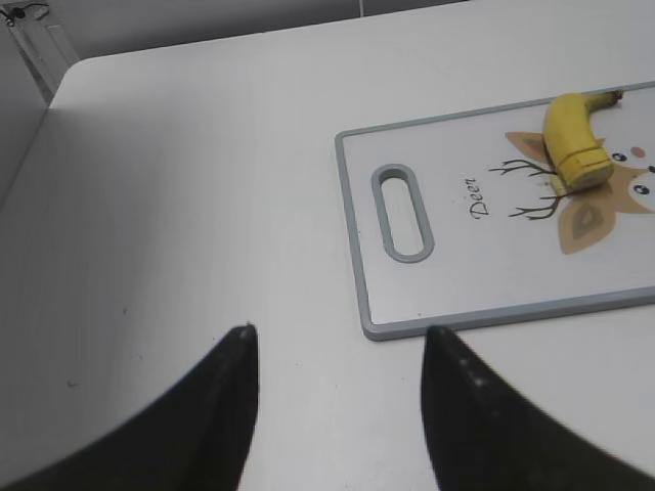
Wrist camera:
whats the distance gripper tips -> the cutting board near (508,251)
Answer in cm. Reply in plain English.
Answer:
The distance separating the cutting board from the fingertips is 30.2 cm.
Question for the scene: gripper goes 20 cm ahead in its facing direction — is the banana still beyond it?
Answer:
yes
teleop check: sideways distance from claw to the banana, in cm? Reply in plain English.
Answer:
Centering the tool tip on the banana calls for a sideways translation of 19.5 cm right.
